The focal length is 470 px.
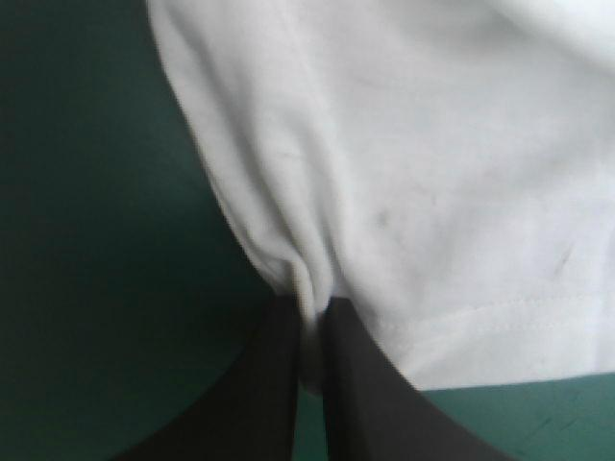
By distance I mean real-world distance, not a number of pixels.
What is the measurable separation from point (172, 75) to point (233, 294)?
0.05 m

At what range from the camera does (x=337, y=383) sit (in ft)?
0.28

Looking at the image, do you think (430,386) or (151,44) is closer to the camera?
(151,44)

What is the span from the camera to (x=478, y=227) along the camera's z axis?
10.1 centimetres

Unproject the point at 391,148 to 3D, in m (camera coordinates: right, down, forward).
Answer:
(0.017, -0.012, 0.097)

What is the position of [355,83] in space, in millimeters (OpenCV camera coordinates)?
(9, -24, 92)

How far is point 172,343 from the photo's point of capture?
0.12 m

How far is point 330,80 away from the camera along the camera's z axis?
0.298ft

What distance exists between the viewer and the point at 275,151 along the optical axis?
9.3cm

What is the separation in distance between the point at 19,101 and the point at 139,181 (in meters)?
0.03

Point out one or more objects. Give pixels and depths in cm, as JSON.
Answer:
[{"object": "T-shirt", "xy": [404, 163], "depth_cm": 9.8}]

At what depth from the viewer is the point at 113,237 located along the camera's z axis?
4.15 inches

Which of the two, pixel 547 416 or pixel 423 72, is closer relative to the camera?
pixel 423 72

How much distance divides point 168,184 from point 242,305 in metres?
0.03

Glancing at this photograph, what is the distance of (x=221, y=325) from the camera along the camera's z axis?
0.369 ft

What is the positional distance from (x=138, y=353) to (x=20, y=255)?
35mm

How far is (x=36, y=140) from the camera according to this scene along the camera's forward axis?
0.321 feet
